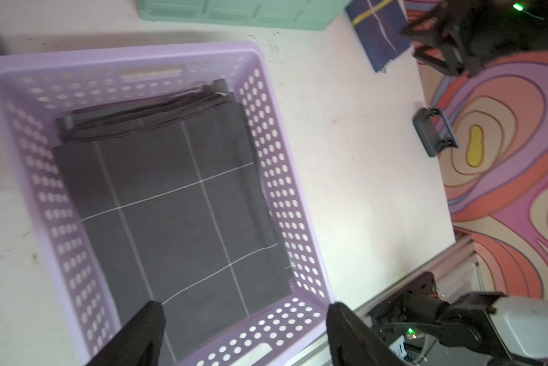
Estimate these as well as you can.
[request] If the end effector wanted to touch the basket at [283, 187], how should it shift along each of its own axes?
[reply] 5.3 cm right / 3.9 cm down / 19.7 cm forward
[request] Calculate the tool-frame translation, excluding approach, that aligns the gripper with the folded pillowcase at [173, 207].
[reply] 7.6 cm left / 3.6 cm down
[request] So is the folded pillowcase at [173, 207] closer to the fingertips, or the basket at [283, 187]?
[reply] the folded pillowcase
